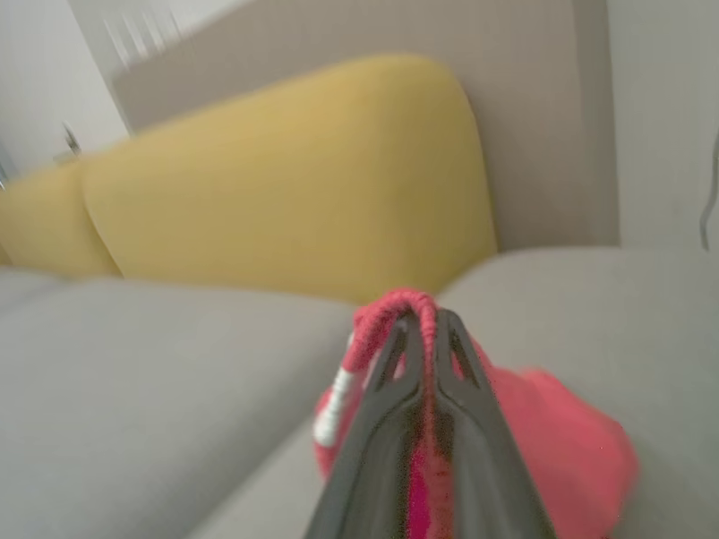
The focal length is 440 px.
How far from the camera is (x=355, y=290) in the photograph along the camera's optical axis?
30.48 inches

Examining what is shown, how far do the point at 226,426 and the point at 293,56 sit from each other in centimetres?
86.6

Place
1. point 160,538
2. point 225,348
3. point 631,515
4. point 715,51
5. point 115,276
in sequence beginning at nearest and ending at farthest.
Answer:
point 631,515, point 160,538, point 225,348, point 715,51, point 115,276

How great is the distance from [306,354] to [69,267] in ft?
4.852

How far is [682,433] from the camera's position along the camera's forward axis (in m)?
0.259

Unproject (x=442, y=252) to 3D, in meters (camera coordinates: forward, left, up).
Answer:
(0.723, -0.140, 0.028)

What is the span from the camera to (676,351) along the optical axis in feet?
1.083

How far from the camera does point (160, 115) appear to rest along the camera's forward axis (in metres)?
1.523

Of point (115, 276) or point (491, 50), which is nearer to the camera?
point (491, 50)

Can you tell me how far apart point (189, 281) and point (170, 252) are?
86mm

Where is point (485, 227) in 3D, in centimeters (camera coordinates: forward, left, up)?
(83.6, -24.7, 8.2)

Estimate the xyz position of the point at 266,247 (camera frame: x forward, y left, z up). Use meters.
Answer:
(0.887, 0.177, 0.042)

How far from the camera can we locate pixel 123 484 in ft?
1.517

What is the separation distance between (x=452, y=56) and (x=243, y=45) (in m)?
0.587

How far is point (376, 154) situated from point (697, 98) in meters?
0.681

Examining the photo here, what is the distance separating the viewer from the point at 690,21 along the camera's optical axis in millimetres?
744

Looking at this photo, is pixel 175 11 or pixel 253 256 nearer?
pixel 253 256

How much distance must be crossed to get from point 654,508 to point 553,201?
0.672 metres

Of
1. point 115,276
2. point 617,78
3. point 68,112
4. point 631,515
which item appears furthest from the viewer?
point 68,112

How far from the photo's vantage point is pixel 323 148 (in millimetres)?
688

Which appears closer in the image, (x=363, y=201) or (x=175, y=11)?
(x=363, y=201)

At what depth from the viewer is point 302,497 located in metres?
0.332

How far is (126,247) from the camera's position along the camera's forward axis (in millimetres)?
1346
